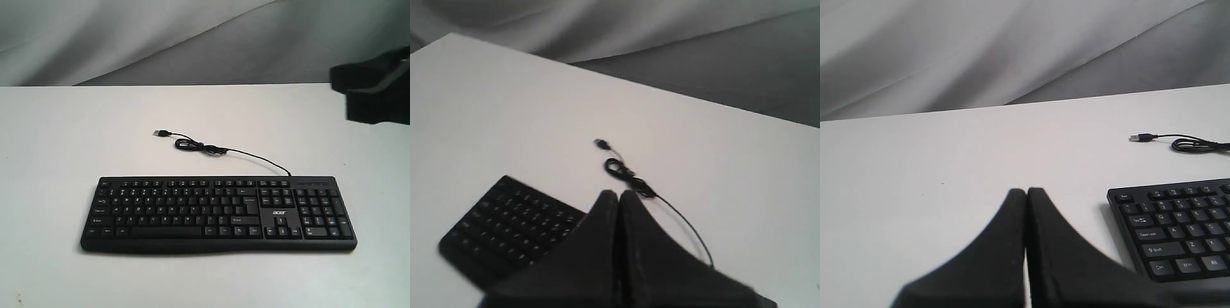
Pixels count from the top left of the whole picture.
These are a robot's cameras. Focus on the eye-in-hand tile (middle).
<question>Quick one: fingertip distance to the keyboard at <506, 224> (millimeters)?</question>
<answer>398</answer>
